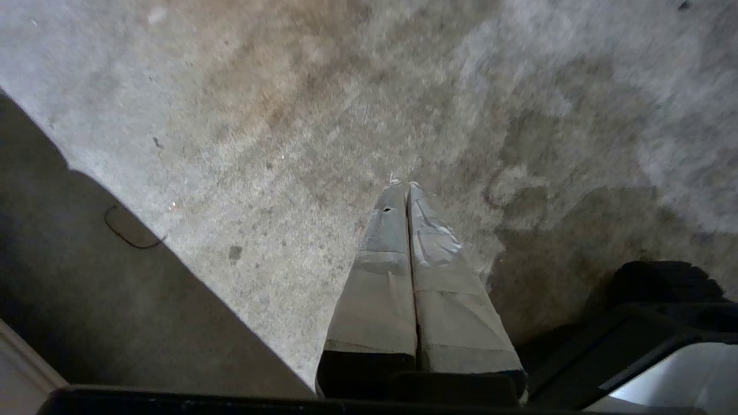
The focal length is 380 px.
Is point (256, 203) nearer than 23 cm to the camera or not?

no

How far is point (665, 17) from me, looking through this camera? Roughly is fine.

Maybe 47 cm.

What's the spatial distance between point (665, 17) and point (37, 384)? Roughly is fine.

Around 87 cm.

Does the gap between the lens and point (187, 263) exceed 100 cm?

no

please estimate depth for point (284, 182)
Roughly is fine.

About 53 cm.

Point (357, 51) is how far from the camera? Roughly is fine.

Somewhere near 50 cm.

